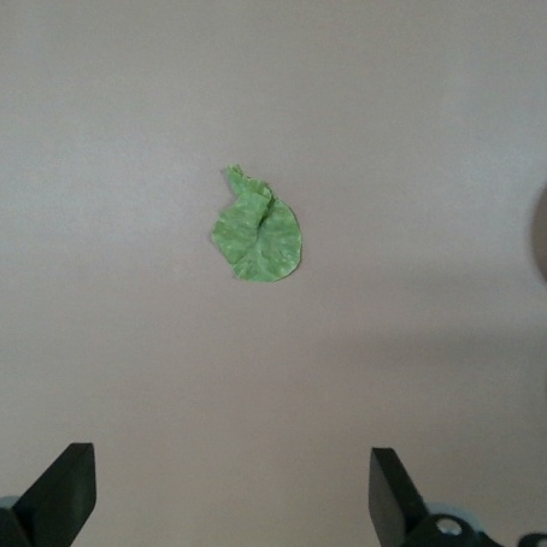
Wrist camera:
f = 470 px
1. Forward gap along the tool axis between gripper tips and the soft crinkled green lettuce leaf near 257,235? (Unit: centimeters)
43.6 cm from the fingertips.
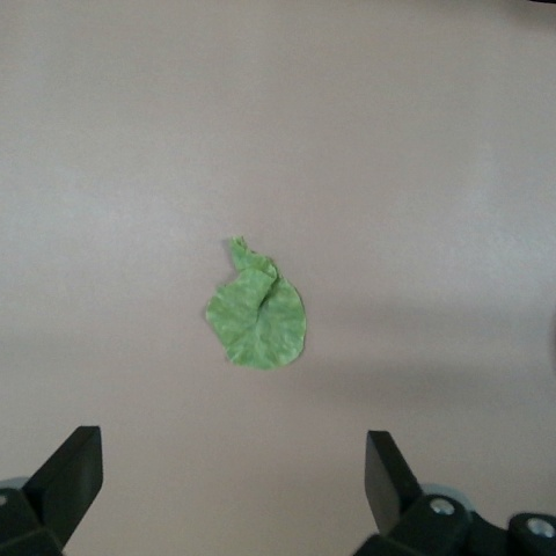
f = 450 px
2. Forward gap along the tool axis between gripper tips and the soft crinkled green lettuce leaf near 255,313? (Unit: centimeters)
34.0 cm from the fingertips.
